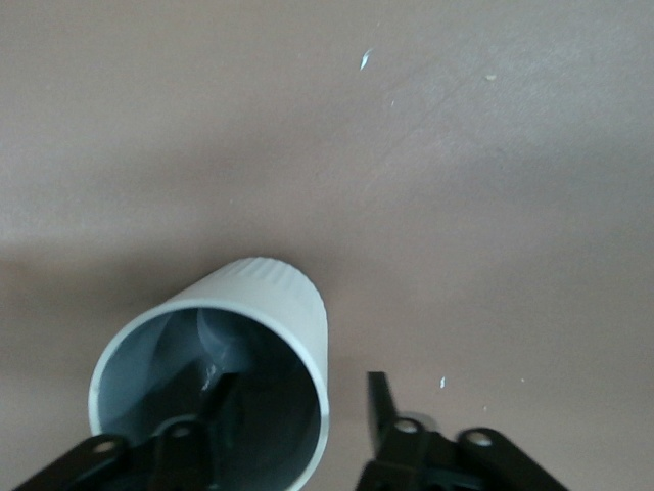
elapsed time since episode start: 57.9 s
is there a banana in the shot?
No, no banana in view.
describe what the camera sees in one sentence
A white cylindrical cup lies on its side with its open end toward the camera, with one black gripper finger reaching into its opening and the other outside it to the right.
Please report the distance between the lens and point 593,195. Measure in inches.
roughly 8.3 inches
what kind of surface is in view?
It's a plain, smooth brownish-grey surface with a few small pale specks on it.
distance from camera to the cup at 267,306? Measure in inches.
roughly 5.7 inches
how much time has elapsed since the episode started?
57.9 s have elapsed since the episode started.
